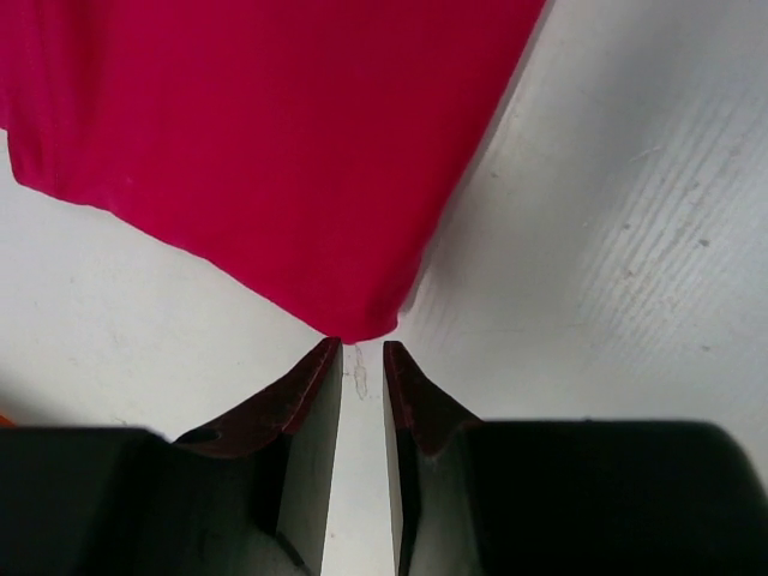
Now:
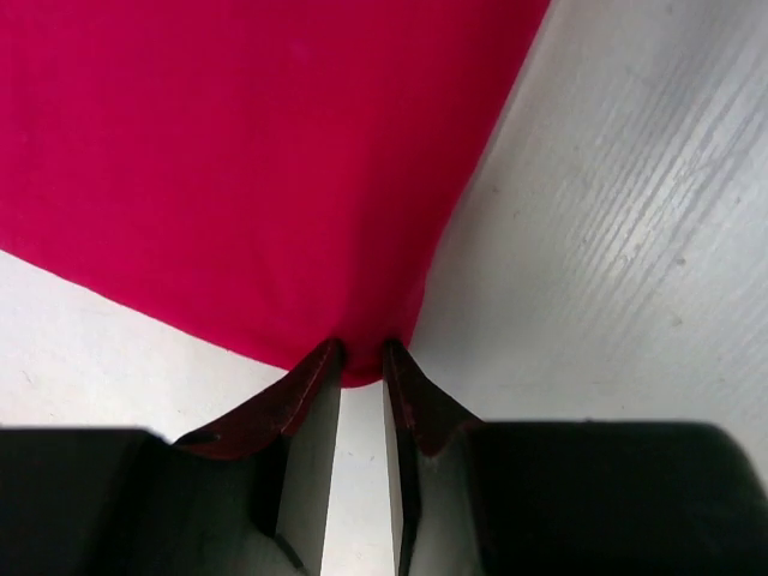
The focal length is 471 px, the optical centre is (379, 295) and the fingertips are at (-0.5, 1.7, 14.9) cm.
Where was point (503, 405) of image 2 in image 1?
[495, 347]
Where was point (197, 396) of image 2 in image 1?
[255, 349]
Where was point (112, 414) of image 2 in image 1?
[181, 368]
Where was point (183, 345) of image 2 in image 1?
[248, 304]
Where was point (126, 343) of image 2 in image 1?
[201, 304]
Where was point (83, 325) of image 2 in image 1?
[168, 289]
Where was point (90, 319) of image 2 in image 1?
[175, 283]
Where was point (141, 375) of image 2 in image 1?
[210, 331]
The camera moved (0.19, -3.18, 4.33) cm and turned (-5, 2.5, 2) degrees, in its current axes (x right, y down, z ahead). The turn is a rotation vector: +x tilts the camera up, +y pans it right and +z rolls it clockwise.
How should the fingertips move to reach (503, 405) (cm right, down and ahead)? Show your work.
In image 1: (495, 347)
Lens distortion: small
With the camera's turn undone = (495, 347) rotated by (5, -2.5, -2) degrees = (474, 302)
Disparity in y = 302 - 405 = -103 px
Pixels from centre = 302 - 295 = 7 px
Depth = (focal length · move down - pixels from centre · move ahead) / disparity = (471 · (-3.18) - 7 · 4.33) / (-103) = (-1497.78 - 30.31) / (-103) = -1528.09 / (-103) = 14.8 cm
Right of the camera = (x - centre x) · depth / focal length = (503 - 379) · 14.8 / 471 = 3.9 cm
Down from the camera = (y - centre y) · depth / focal length = (405 - 295) · 14.8 / 471 = 3.5 cm
Offset = (right, down, depth) - fingertips = (3.9, 3.5, 14.8) - (-0.5, 1.7, 14.9) = (4.4, 1.8, -0.1) cm
Between the fingers? maybe
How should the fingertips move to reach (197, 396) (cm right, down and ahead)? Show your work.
In image 1: (255, 349)
Lens distortion: small
With the camera's turn undone = (255, 349) rotated by (5, -2.5, -2) degrees = (235, 313)
Disparity in y = 313 - 396 = -83 px
Pixels from centre = 313 - 295 = 18 px
Depth = (focal length · move down - pixels from centre · move ahead) / disparity = (471 · (-3.18) - 18 · 4.33) / (-83) = (-1497.78 - 77.94) / (-83) = -1575.72 / (-83) = 19.0 cm
Right of the camera = (x - centre x) · depth / focal length = (197 - 379) · 19.0 / 471 = -7.3 cm
Down from the camera = (y - centre y) · depth / focal length = (396 - 295) · 19.0 / 471 = 4.1 cm
Offset = (right, down, depth) - fingertips = (-7.3, 4.1, 19.0) - (-0.5, 1.7, 14.9) = (-6.8, 2.4, 4.1) cm
Between the fingers? no
